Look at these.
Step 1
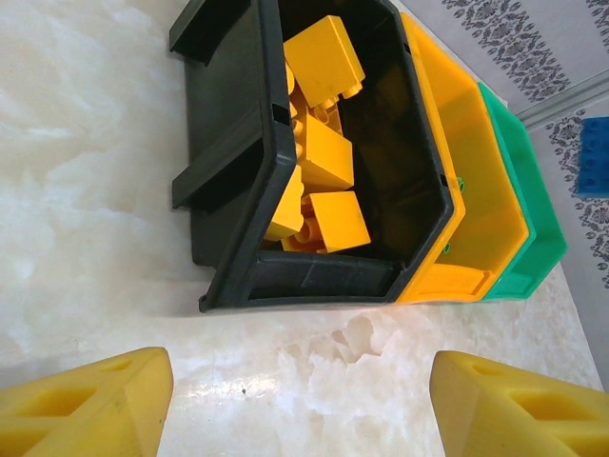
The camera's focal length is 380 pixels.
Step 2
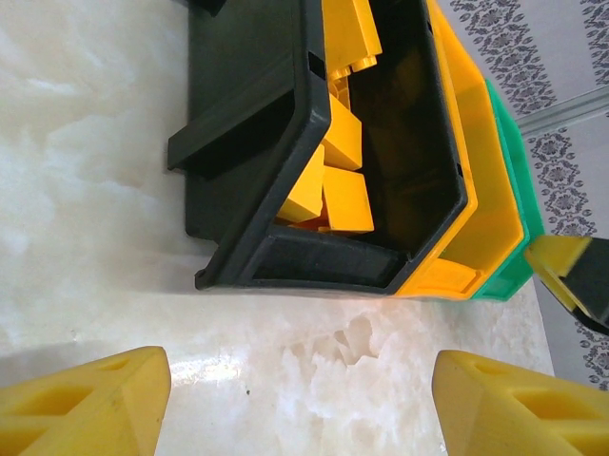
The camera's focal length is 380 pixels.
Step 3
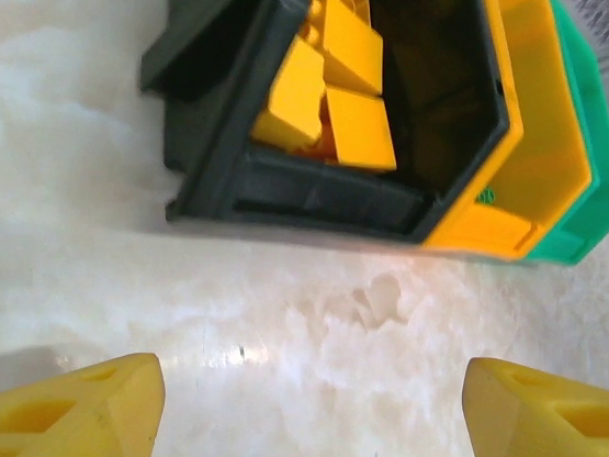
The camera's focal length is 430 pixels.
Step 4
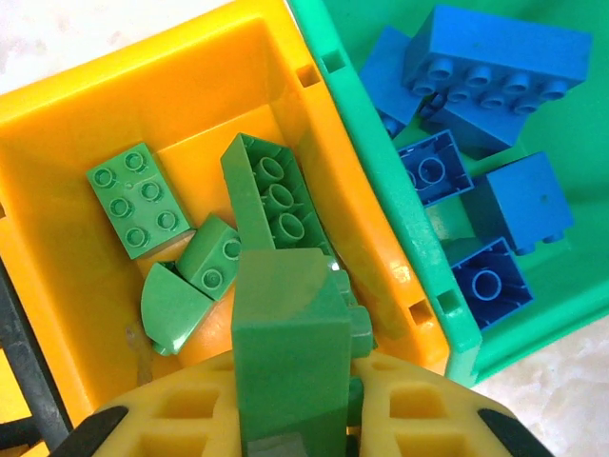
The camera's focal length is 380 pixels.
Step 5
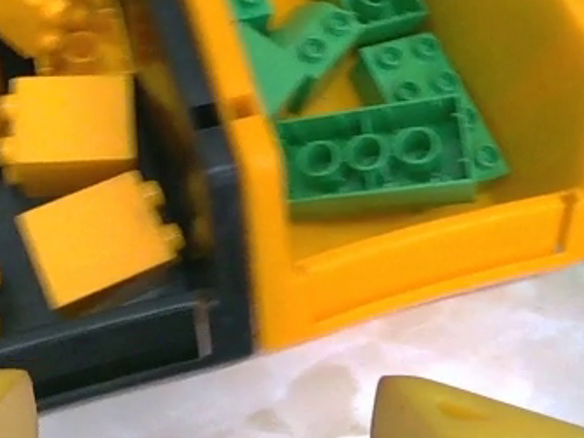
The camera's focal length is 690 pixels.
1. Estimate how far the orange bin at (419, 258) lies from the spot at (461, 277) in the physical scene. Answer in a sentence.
The Euclidean distance from the spot at (461, 277) to the orange bin at (419, 258) measures 19 millimeters.
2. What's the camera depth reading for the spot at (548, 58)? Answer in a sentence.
The depth of the spot at (548, 58) is 227 millimeters.
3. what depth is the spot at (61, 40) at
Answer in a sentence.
The range from the camera to the spot at (61, 40) is 218 millimeters.
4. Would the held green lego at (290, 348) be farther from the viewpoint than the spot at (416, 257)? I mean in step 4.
no
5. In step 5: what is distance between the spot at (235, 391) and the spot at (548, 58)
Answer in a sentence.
The direct distance between the spot at (235, 391) and the spot at (548, 58) works out to 148 millimeters.
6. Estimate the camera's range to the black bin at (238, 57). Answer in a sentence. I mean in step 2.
From the lens, the black bin at (238, 57) is about 141 millimeters away.
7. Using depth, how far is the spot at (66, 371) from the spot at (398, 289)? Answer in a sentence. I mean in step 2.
The spot at (66, 371) and the spot at (398, 289) are 157 millimeters apart.
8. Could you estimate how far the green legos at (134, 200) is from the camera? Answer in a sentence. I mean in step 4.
From where the picture was taken, the green legos at (134, 200) is about 175 millimeters away.
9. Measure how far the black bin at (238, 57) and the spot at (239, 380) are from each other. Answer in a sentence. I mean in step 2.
A straight line from the black bin at (238, 57) to the spot at (239, 380) would be 129 millimeters long.
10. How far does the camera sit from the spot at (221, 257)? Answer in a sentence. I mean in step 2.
The camera depth at the spot at (221, 257) is 119 millimeters.
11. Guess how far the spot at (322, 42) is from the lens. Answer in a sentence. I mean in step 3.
The range from the camera to the spot at (322, 42) is 165 millimeters.
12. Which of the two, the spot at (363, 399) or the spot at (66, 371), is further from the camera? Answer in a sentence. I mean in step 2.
Depth comparison of the spot at (363, 399) and the spot at (66, 371): the farther is the spot at (363, 399).
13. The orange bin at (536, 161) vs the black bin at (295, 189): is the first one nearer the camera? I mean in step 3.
no
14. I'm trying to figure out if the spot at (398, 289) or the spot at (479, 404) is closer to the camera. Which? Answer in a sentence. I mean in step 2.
Of the spot at (398, 289) and the spot at (479, 404), the camera is closer to the spot at (479, 404).
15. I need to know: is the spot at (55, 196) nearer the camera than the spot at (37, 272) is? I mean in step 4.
no
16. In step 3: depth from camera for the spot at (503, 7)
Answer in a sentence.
By my estimate, the spot at (503, 7) is 272 millimeters from the camera.
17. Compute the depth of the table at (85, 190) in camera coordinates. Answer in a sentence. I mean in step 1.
The camera sees the table at (85, 190) at a depth of 151 millimeters.
